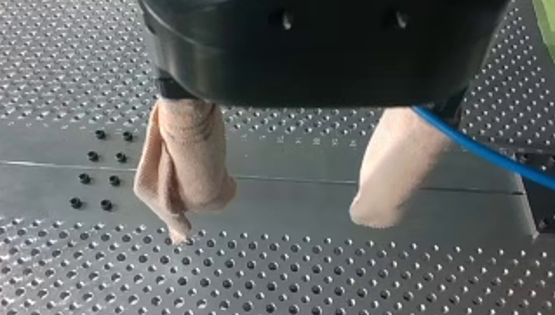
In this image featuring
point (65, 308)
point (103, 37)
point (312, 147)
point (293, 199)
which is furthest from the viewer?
point (103, 37)

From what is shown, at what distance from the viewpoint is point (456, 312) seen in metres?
0.461

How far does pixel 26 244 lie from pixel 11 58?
0.278 meters

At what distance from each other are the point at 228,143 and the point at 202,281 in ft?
0.534

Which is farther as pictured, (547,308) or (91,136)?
(91,136)

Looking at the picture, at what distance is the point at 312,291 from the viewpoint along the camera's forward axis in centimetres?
46.8

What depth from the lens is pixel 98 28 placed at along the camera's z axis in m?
0.693

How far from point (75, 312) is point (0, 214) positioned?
0.449 feet

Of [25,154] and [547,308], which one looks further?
[25,154]

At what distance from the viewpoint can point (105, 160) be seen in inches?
21.83

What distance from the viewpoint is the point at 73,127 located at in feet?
1.915

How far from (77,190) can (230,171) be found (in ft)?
0.509

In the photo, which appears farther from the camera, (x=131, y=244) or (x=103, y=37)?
(x=103, y=37)

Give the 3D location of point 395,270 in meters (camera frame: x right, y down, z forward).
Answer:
(0.108, 0.103, 0.484)

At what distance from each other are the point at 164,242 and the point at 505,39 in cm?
50.6

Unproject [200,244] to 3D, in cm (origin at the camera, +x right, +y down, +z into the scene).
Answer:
(-7.2, 8.2, 49.5)

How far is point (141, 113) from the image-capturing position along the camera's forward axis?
60.0cm

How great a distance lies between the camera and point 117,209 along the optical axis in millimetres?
517

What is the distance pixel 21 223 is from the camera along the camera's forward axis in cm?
50.5

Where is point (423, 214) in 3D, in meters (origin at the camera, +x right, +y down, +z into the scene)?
(0.143, 0.056, 0.522)

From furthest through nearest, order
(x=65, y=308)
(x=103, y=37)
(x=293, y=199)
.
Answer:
(x=103, y=37), (x=293, y=199), (x=65, y=308)

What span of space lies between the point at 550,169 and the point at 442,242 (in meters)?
0.153

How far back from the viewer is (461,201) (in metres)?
0.534
